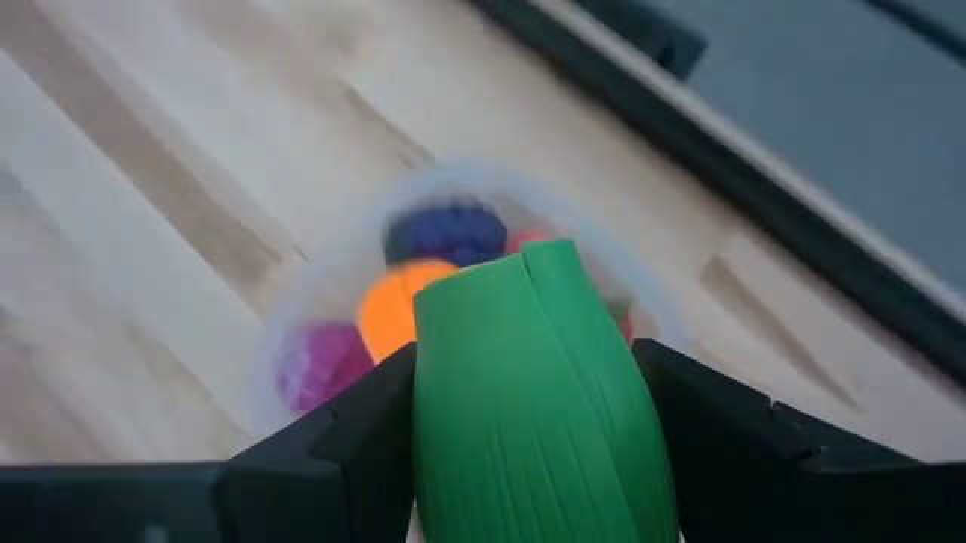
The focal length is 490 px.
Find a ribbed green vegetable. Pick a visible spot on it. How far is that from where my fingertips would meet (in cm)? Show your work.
Where the fingertips would meet: pixel (533, 358), depth ≈ 10.9 cm
Ribbed green vegetable: pixel (541, 457), depth ≈ 7.0 cm
Ahead = object depth - fingertip depth = 7.0 - 10.9 = -3.9 cm
Right of the fingertips ≈ -0.3 cm
Down from the fingertips ≈ 0.8 cm
Total distance = √(ahead² + right² + down²) = √((-3.9)² + (-0.3)² + 0.8²) = 4.0 cm
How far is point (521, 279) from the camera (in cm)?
8.6
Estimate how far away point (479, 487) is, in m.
0.072
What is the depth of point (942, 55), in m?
1.333
